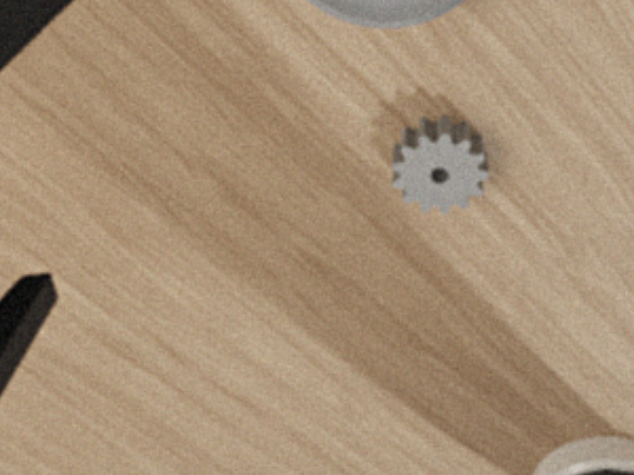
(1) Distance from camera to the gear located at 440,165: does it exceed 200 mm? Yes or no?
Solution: Yes.
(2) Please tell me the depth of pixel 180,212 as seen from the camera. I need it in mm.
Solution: Maybe 453 mm.
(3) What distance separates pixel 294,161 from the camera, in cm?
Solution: The depth is 42.3 cm.
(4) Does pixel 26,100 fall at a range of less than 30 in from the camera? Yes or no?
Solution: Yes.
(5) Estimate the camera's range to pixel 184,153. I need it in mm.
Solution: It's roughly 428 mm from the lens.
